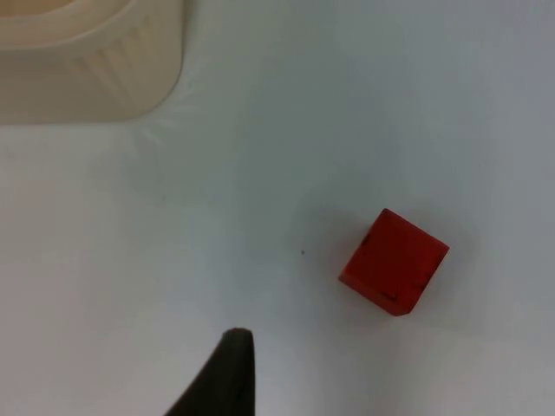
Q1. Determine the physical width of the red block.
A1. Approximately 1.9 inches

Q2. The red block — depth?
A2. Approximately 13.3 inches

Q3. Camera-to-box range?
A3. Approximately 12.5 inches

